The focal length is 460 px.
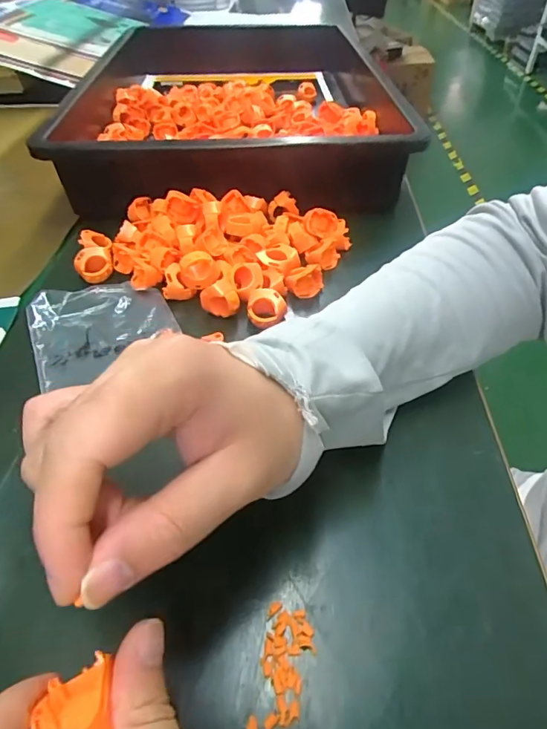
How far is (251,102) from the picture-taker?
658 millimetres

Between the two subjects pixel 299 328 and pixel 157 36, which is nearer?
pixel 299 328

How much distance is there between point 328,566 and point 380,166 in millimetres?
367

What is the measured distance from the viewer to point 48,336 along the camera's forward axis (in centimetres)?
33.6

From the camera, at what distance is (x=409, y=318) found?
10.11 inches

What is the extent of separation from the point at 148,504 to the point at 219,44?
90.3 centimetres

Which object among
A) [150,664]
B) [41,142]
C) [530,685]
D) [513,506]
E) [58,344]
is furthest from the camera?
[41,142]

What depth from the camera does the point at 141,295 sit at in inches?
14.80

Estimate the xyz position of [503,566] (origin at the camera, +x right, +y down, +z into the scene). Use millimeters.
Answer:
(111, 98, 223)

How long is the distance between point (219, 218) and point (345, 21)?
198.8 centimetres

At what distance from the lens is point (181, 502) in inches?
5.89

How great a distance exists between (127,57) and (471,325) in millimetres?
779

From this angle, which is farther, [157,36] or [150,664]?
[157,36]

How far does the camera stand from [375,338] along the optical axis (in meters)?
0.242

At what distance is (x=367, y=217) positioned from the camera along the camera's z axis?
0.489 meters

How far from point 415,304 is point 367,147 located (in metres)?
0.230

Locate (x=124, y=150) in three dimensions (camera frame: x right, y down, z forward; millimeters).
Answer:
(-131, -188, 407)

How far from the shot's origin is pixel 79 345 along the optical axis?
1.084 feet

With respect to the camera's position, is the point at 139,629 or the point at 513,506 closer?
the point at 139,629

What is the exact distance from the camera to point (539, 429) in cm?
128.4

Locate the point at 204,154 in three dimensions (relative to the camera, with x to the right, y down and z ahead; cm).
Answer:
(-6.3, -19.0, 41.8)

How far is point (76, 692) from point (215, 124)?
62.2 cm

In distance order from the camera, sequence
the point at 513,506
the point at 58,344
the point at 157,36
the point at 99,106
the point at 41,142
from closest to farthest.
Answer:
1. the point at 513,506
2. the point at 58,344
3. the point at 41,142
4. the point at 99,106
5. the point at 157,36
